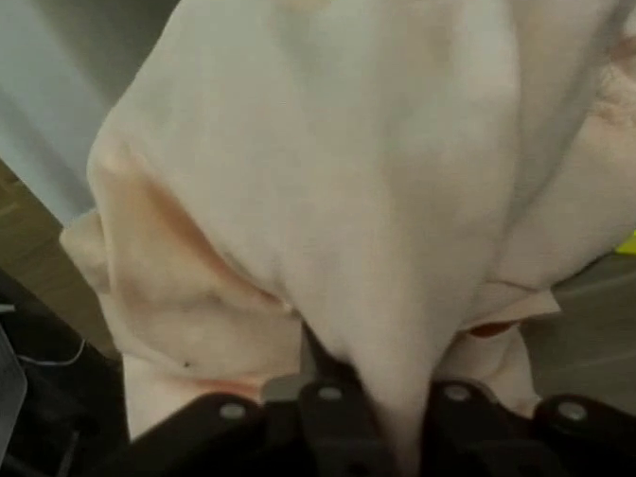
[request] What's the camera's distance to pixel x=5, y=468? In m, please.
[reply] 2.699
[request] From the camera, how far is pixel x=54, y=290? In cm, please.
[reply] 92.5
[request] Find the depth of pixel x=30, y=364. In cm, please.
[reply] 229.4
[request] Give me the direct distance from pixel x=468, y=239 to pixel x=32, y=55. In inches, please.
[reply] 11.7
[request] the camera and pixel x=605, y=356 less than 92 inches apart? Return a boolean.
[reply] true
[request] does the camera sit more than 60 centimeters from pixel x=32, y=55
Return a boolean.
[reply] false
